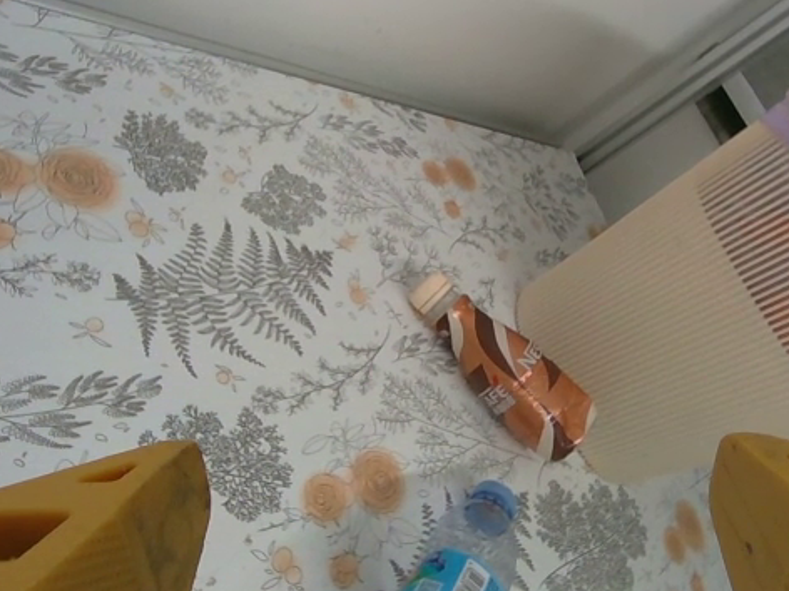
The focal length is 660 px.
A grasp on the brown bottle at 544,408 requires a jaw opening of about 53 millimetres.
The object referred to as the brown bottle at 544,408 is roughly 164 millimetres long.
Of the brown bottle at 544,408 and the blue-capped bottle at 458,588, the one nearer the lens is the blue-capped bottle.
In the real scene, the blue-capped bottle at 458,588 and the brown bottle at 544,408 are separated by 171 millimetres, point to point.
